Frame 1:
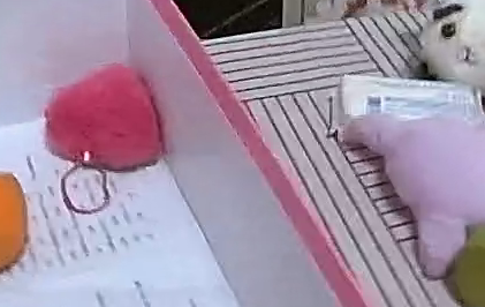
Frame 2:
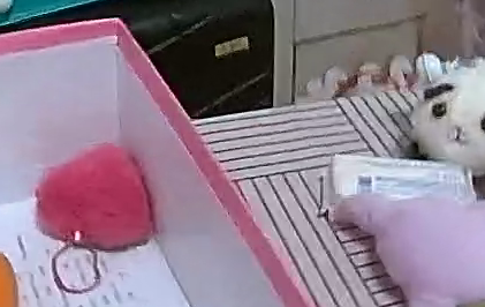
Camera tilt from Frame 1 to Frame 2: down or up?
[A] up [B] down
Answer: [A]
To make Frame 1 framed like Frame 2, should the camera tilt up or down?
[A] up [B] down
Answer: [A]
